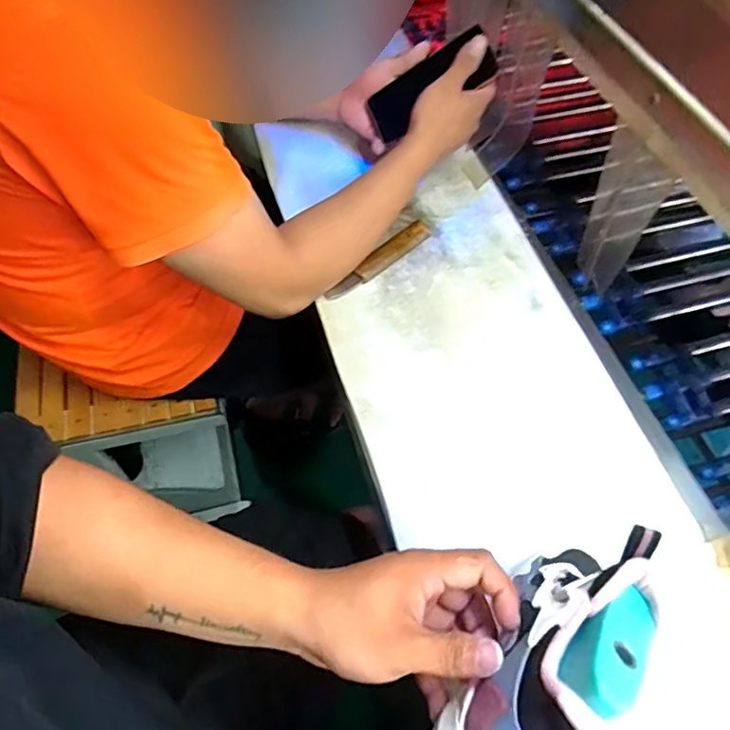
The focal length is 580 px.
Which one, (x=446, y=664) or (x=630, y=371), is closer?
(x=446, y=664)

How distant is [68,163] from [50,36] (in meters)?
0.094

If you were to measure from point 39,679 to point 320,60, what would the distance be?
1134 millimetres

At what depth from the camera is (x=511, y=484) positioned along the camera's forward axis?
567 millimetres

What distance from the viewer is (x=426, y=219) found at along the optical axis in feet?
2.469

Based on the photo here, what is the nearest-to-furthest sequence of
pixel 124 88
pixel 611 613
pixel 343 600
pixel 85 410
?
pixel 611 613 < pixel 343 600 < pixel 124 88 < pixel 85 410

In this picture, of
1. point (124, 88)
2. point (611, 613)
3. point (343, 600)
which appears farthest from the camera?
point (124, 88)

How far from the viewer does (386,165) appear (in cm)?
65.4

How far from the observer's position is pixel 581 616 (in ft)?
1.077

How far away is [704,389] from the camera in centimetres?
66.5

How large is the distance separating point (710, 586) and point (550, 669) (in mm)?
275

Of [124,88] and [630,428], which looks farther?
[630,428]

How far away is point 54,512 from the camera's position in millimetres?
357

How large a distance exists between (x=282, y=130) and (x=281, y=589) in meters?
0.668

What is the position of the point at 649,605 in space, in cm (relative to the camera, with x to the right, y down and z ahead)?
(16.4, 13.8, 33.4)

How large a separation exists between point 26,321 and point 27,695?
517mm

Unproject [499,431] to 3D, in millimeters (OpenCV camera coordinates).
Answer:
(137, 68, 595)

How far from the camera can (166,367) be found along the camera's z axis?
0.783 meters

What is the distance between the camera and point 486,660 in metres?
0.345

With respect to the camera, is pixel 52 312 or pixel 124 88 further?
pixel 52 312

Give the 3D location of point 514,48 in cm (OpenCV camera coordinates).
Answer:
(19.1, -40.4, 74.2)

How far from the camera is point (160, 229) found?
520 millimetres

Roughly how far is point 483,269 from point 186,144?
368mm
